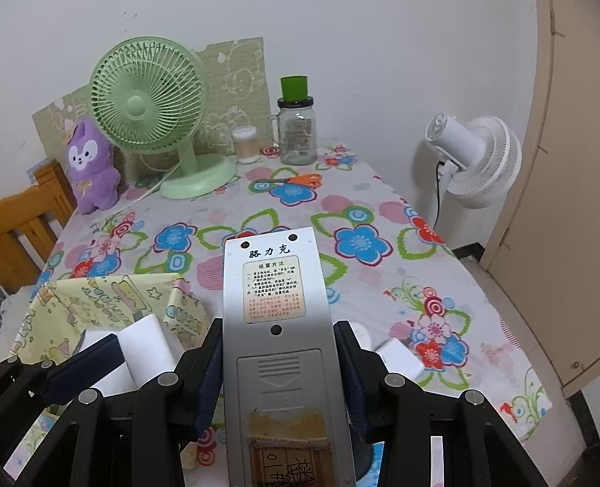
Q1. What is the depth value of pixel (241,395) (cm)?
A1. Pixel (241,395) sits 8.5 cm from the camera.

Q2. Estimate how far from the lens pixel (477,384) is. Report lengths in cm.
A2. The camera sees pixel (477,384) at a depth of 21.2 cm.

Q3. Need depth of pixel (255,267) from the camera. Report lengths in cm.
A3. The image puts pixel (255,267) at a depth of 11.9 cm.

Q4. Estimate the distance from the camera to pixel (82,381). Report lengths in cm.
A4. From the lens, pixel (82,381) is about 8.9 cm away.

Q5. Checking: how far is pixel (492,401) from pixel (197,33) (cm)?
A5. The straight-line distance between pixel (492,401) and pixel (197,33) is 77.4 cm.

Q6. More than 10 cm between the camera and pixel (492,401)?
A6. Yes.

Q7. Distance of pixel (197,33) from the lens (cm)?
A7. The distance from the camera to pixel (197,33) is 43.5 cm.

